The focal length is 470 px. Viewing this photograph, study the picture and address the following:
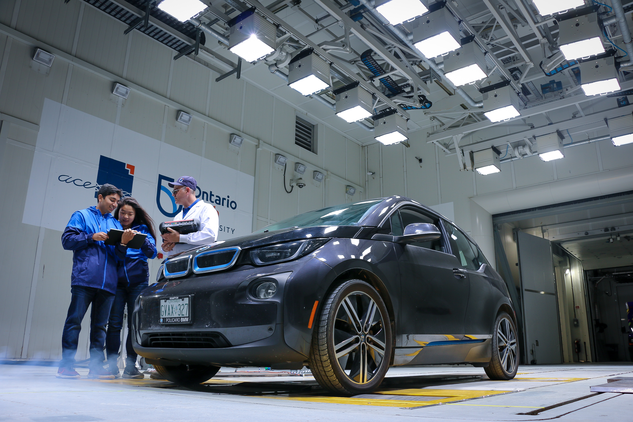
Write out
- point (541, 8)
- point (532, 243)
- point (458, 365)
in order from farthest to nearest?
1. point (532, 243)
2. point (458, 365)
3. point (541, 8)

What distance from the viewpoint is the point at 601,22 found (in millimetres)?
6781

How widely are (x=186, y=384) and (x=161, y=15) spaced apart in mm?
7510

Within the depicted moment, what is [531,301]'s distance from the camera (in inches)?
466

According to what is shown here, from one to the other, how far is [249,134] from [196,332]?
8747 mm

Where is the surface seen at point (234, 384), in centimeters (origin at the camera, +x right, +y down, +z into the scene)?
(-55, 117, 317)

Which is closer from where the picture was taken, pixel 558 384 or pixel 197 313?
pixel 197 313

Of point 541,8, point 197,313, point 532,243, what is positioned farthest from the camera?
point 532,243

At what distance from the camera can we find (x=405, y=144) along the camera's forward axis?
1352 cm

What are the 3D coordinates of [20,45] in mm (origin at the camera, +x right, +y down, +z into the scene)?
(-4476, -2512, 7105)

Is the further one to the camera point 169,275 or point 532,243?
point 532,243

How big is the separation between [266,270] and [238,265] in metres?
0.21

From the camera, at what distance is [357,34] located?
7637 millimetres

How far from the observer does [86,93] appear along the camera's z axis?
25.6 feet

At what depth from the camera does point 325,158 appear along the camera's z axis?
1289 cm

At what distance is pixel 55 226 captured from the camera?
23.2 ft

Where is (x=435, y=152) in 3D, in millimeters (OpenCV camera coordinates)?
(3285, -1603, 12969)

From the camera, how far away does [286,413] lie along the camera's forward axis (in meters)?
1.56

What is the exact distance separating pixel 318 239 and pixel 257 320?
1.71ft

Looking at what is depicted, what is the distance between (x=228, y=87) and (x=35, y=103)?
4162 mm

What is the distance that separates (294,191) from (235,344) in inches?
373

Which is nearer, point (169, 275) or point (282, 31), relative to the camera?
point (169, 275)

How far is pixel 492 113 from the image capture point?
888 cm
